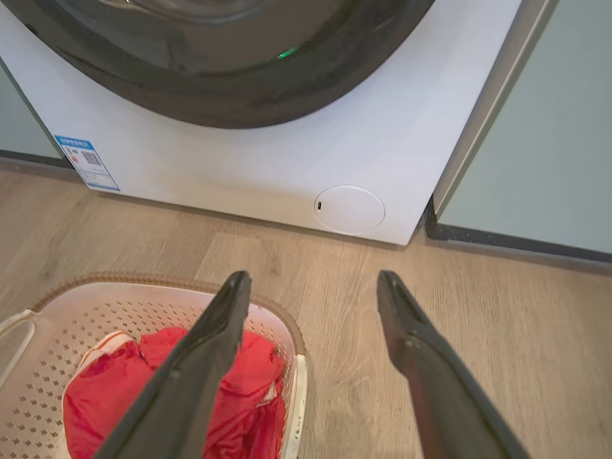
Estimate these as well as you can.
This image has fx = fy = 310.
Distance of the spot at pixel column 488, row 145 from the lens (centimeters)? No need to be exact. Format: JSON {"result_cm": 37}
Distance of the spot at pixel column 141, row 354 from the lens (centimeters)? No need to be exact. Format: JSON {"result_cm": 38}
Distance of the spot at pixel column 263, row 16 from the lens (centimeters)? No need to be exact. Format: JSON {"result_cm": 29}
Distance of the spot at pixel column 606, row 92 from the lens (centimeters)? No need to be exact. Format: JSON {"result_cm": 30}
